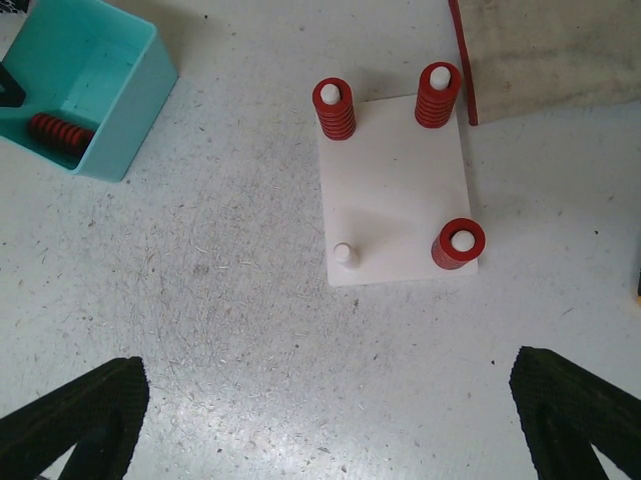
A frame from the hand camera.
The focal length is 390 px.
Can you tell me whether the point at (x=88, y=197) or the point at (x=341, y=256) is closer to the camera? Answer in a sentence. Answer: The point at (x=341, y=256) is closer to the camera.
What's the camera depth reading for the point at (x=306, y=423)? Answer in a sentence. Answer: I'd say 32.1cm.
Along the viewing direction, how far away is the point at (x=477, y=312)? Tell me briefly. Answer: Estimated at 31.3cm.
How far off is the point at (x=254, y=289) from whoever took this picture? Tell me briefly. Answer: About 34.7cm.
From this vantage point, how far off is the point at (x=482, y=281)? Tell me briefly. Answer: Somewhere near 31.6cm.
